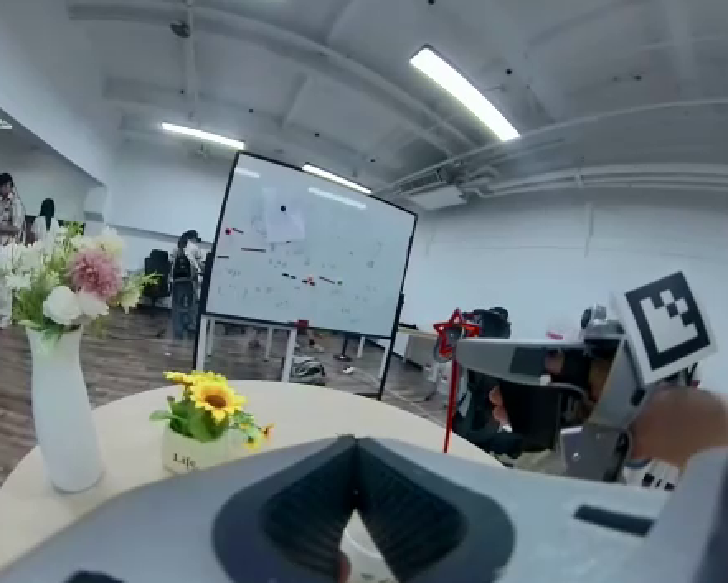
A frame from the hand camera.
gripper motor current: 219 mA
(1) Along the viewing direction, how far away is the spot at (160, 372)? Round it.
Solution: About 1.8 metres
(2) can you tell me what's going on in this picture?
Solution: a gripper reaches over a round table with flowers on it, in a big room with a whiteboard and a few people in the background.
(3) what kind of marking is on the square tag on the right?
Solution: it has a blocky black and white pattern, like a fiducial marker.
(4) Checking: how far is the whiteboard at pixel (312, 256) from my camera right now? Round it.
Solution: About 1.4 metres
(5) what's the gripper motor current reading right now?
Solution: 219 mA
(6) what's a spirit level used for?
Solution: it's used to check whether a surface is perfectly horizontal or vertical.
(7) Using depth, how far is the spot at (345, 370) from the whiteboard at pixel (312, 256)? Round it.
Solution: About 2.0 metres
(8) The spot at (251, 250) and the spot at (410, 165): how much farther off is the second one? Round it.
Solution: About 2.8 metres
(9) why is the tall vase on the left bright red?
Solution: it isn't red, the tall vase is white.
